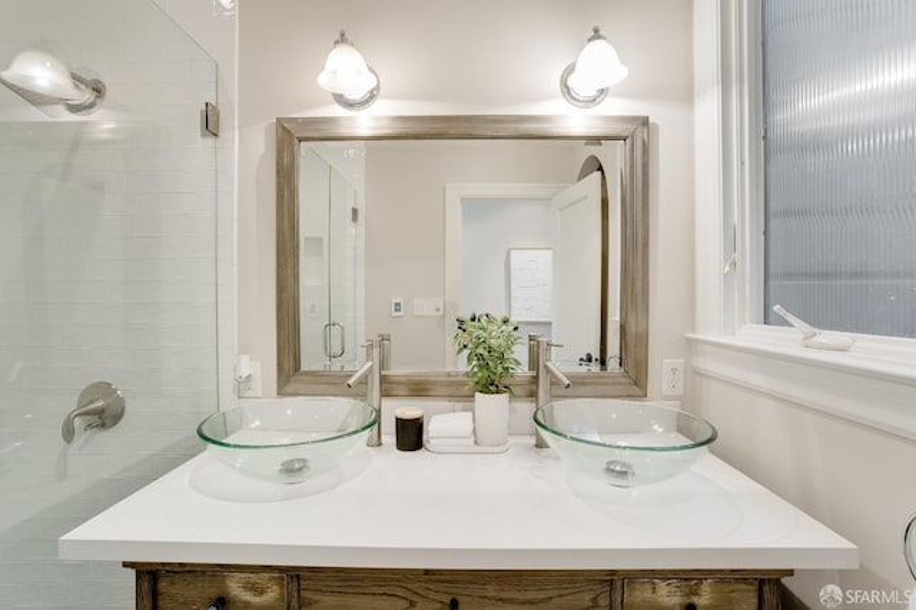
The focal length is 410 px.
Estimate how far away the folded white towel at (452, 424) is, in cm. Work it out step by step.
Edges: (427, 425), (473, 425)
Actual size ≈ 13.3 cm
Apparent size = 473 - 427 = 46 px
Distance = focal length · actual size / apparent size = 410 · 13.3 / 46 = 118.5 cm
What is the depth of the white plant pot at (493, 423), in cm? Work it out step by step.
Edges: (492, 393), (489, 447)
Actual size ≈ 15.4 cm
Apparent size = √((492 - 489)² + (447 - 393)²) = 54 px
Distance = focal length · actual size / apparent size = 410 · 15.4 / 54 = 116.9 cm
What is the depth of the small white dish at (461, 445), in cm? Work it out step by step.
Edges: (424, 446), (509, 446)
Actual size ≈ 24.0 cm
Apparent size = 509 - 424 = 85 px
Distance = focal length · actual size / apparent size = 410 · 24.0 / 85 = 115.8 cm
